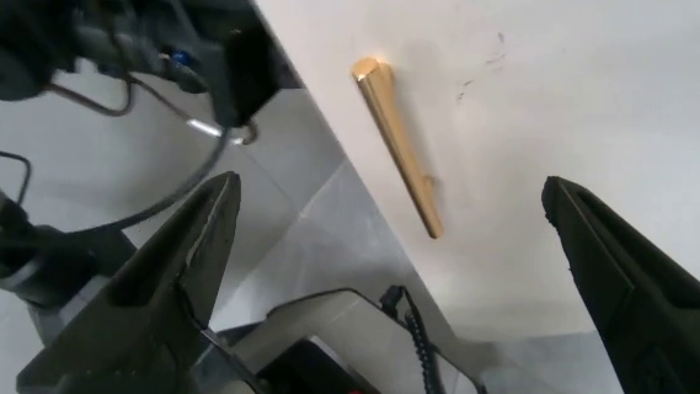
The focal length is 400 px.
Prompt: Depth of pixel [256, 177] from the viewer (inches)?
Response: The depth is 35.2 in.

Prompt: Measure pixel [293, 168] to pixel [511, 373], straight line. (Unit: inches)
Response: Somewhere around 24.5 in.

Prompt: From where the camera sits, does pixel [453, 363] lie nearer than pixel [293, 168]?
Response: Yes.

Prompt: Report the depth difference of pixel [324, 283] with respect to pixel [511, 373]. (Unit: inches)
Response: Pixel [324, 283] is farther by 9.3 in.

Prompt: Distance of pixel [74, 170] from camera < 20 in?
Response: No.

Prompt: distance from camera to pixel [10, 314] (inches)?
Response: Roughly 26.3 in from the viewpoint.

